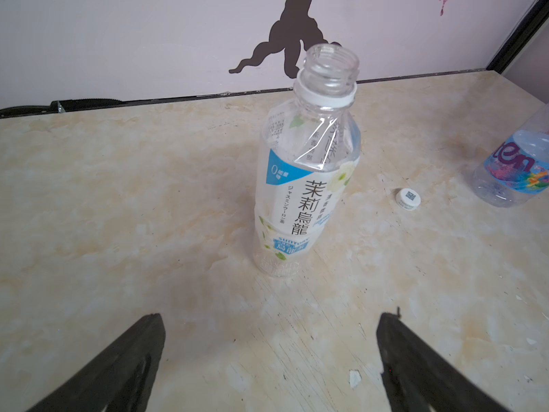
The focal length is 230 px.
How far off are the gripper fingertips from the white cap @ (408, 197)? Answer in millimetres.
309 millimetres

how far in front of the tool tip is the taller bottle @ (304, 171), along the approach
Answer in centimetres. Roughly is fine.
6 centimetres

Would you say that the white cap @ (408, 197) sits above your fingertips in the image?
yes

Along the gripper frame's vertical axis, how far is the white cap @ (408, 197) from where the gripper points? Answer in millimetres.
down by 59 millimetres

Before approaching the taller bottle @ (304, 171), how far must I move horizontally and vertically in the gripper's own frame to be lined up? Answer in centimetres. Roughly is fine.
right by 2 centimetres / up by 4 centimetres

